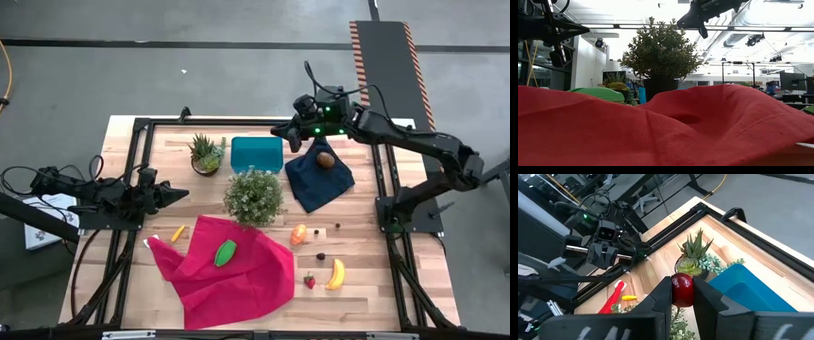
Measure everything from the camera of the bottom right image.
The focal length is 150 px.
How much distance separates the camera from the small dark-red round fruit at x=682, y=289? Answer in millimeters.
94
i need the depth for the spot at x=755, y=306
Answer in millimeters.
336
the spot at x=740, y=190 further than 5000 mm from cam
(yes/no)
no
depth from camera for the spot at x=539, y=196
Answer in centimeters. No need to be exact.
280
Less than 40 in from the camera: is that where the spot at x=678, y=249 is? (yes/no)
yes
